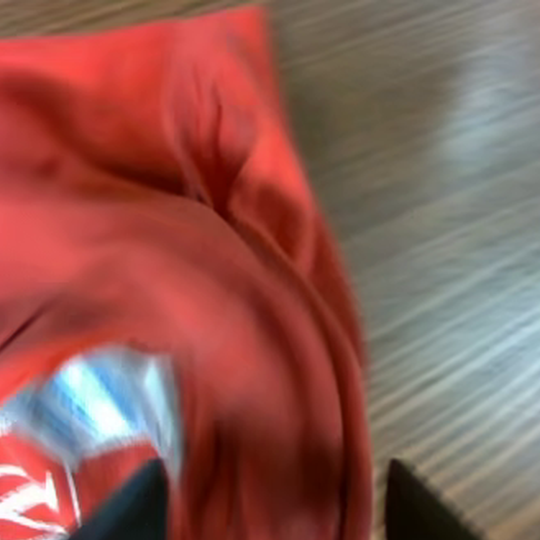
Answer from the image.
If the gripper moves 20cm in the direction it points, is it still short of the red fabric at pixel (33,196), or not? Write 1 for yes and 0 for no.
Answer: 0
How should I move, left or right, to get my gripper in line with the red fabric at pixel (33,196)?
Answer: left
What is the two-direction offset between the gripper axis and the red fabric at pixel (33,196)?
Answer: 7.1cm to the left and 3.1cm up
